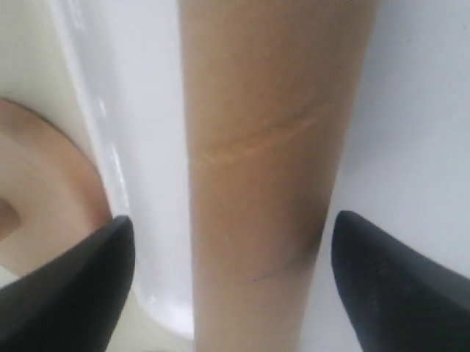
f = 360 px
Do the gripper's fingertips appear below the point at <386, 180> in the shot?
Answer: yes
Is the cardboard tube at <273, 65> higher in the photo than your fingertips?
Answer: yes
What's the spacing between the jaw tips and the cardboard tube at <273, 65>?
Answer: 6.5cm
